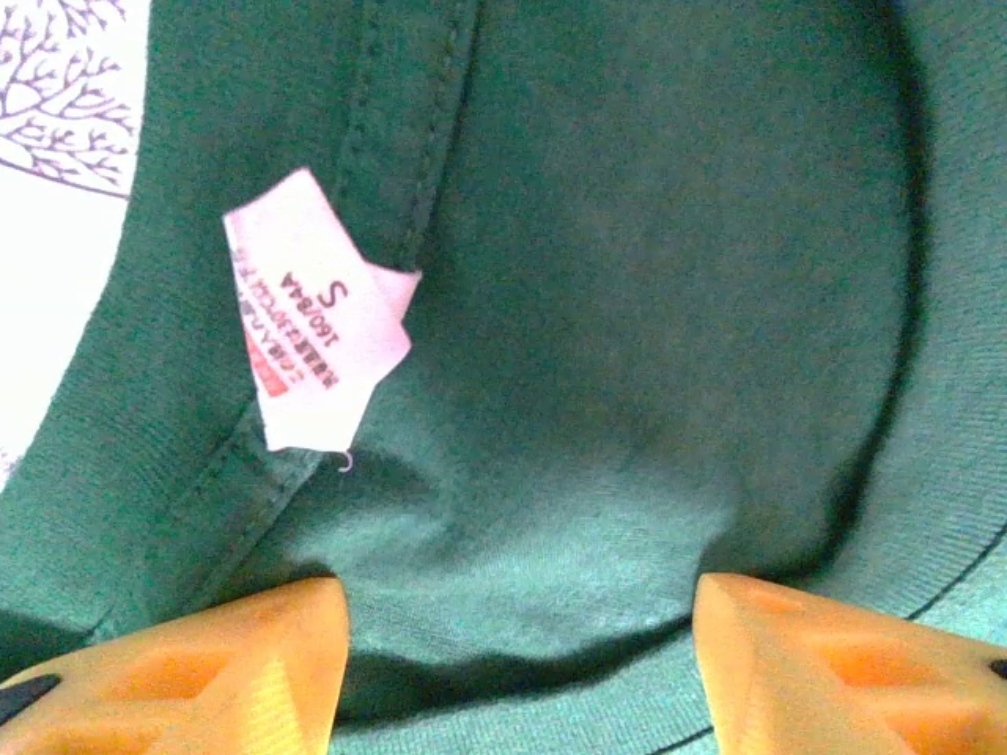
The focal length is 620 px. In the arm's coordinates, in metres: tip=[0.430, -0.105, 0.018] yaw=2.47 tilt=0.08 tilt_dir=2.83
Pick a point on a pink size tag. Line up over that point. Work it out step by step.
Pink size tag: at (317, 338)
Where the gripper would land: (520, 602)
Gap right in the picture ~ -0.023 m
Gap up in the picture ~ 0.046 m
Picture right, in the arm's axes = (cos(yaw), sin(yaw)) = (cos(2.47), sin(2.47)) = (-0.783, 0.622)
Picture up, in the arm's axes = (-sin(yaw), cos(yaw)) = (-0.622, -0.783)
Move = gap right * picture right + gap up * picture up = -0.023 * (-0.783, 0.622) + 0.046 * (-0.622, -0.783) = (-0.011, -0.050) m
Goal = tip + move = (0.430, -0.105) + (-0.011, -0.050) = (0.419, -0.155) m
Distance to move = sqrt((-0.011)**2 + (-0.050)**2) = 0.051 m
Already lined up (within 0.02 m)? 0.051 >= 0.02, so no
